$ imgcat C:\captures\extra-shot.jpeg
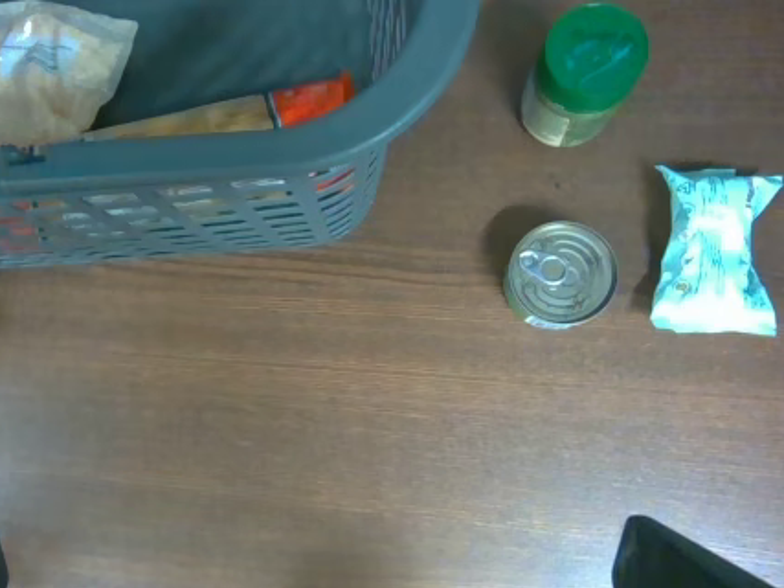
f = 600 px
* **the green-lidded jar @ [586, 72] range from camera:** 0.39 m.
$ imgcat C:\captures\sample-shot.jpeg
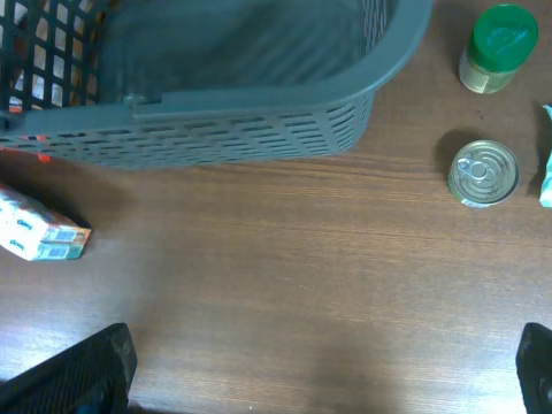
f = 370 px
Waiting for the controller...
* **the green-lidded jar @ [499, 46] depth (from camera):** 0.39 m.
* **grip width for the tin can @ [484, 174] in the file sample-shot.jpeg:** 0.08 m.
